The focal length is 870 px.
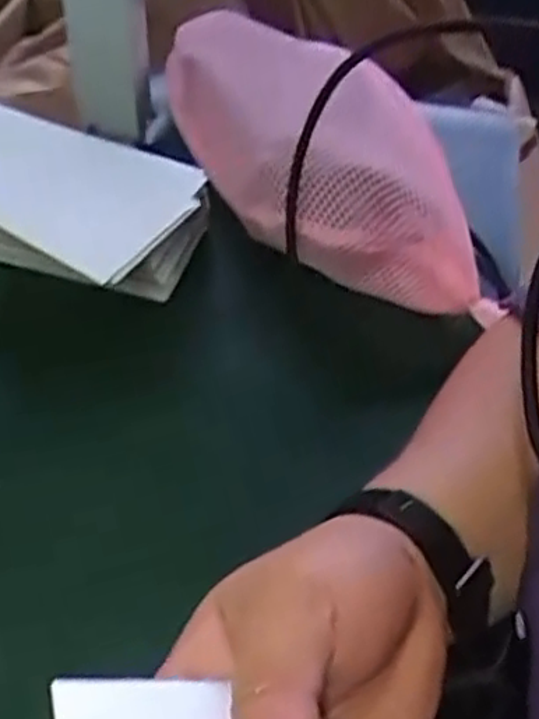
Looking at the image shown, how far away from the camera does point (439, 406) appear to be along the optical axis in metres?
0.397

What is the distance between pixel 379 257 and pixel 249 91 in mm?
132

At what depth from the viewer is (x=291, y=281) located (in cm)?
50.8

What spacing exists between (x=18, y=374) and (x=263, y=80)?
22.9 centimetres

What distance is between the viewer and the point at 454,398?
1.297 ft

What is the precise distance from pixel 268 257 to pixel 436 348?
0.111 metres

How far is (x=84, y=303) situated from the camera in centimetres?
50.0

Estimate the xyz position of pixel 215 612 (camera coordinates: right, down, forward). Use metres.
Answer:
(-0.016, 0.074, 0.251)

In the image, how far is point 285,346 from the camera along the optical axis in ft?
1.618

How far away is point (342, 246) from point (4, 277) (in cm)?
19.9

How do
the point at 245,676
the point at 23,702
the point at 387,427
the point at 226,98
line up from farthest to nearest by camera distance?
the point at 226,98 → the point at 387,427 → the point at 23,702 → the point at 245,676

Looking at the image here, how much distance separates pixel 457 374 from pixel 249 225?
17.9 cm

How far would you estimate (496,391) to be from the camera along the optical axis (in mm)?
382

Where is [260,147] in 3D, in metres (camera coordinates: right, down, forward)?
(-0.005, -0.120, 0.516)

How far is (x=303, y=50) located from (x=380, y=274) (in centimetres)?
18.0

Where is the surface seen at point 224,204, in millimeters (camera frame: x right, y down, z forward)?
(-26, -90, 528)

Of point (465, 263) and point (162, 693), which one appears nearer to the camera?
point (162, 693)

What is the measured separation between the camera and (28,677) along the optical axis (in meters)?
0.417

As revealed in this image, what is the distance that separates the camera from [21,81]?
90.2 cm

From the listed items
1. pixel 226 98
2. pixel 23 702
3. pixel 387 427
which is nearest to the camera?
pixel 23 702

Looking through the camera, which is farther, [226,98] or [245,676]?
[226,98]

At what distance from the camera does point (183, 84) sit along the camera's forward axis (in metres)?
0.580

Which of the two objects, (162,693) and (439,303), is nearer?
(162,693)
